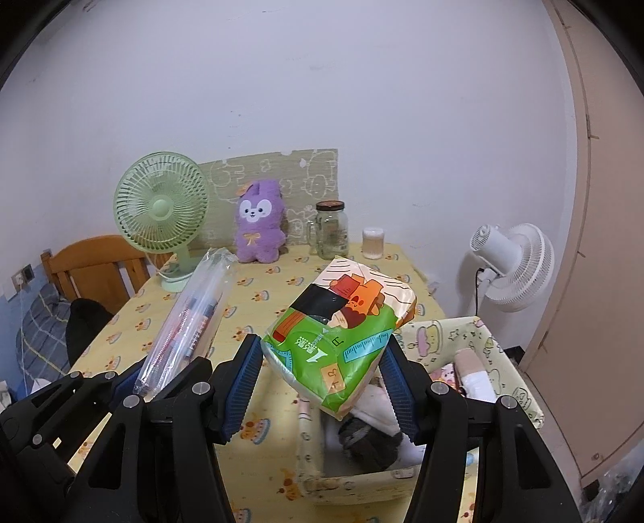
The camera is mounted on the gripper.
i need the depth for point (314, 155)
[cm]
approximately 63.4 cm

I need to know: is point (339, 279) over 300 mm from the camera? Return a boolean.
false

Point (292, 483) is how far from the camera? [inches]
approximately 7.2 in

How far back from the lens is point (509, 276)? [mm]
approximately 582 mm

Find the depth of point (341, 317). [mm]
approximately 120 mm

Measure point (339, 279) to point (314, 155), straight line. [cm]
approximately 60.6 cm

